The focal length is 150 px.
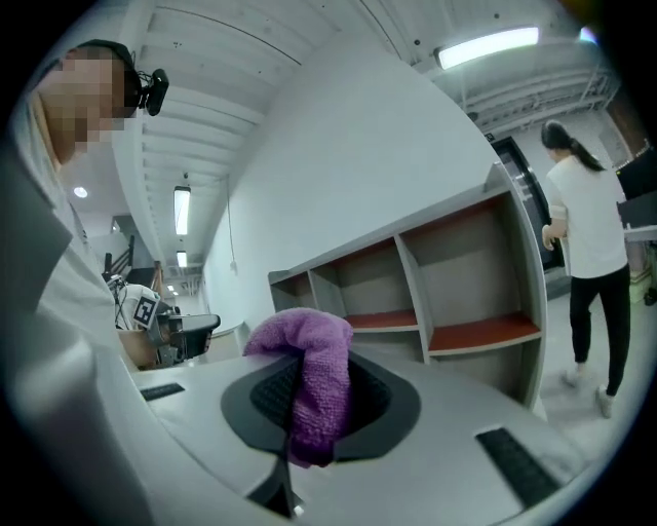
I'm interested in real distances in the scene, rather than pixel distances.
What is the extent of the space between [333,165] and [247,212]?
0.934 metres

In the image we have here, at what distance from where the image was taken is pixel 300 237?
0.756 metres

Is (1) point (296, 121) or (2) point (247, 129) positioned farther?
(2) point (247, 129)

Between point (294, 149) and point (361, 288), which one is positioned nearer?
point (361, 288)

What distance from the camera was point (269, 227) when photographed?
3.163 ft

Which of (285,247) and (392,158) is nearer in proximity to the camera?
(392,158)

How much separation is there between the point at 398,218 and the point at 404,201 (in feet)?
0.177

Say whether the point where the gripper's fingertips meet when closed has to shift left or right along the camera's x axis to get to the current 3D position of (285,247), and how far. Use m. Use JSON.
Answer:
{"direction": "left", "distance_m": 0.233}

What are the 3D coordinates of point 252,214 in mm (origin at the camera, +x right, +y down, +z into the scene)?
(-620, -386, 1142)

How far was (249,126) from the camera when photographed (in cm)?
119.1

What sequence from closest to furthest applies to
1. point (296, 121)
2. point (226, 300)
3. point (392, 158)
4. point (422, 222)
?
1. point (422, 222)
2. point (392, 158)
3. point (296, 121)
4. point (226, 300)

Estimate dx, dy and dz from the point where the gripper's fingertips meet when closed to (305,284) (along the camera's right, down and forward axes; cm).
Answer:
(-10.7, 5.5, 63.5)

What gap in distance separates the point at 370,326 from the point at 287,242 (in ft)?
2.017

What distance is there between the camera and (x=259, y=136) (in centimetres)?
108.2

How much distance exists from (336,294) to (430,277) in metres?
0.330

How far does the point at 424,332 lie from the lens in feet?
0.956

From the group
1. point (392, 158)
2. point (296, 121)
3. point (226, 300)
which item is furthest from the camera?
point (226, 300)

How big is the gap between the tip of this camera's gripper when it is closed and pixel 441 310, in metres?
0.416

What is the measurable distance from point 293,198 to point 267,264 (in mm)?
475

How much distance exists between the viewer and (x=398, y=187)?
17.04 inches

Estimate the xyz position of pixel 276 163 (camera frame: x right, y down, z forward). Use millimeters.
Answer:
(-343, -646, 889)

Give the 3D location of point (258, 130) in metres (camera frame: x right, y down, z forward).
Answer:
(-0.657, -1.218, 1.105)

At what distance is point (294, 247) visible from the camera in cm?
79.1

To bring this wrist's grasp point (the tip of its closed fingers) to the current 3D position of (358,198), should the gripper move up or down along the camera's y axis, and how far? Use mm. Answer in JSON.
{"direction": "up", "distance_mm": 281}

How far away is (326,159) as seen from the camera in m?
0.615

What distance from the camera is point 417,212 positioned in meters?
0.396

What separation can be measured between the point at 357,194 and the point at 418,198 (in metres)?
0.215
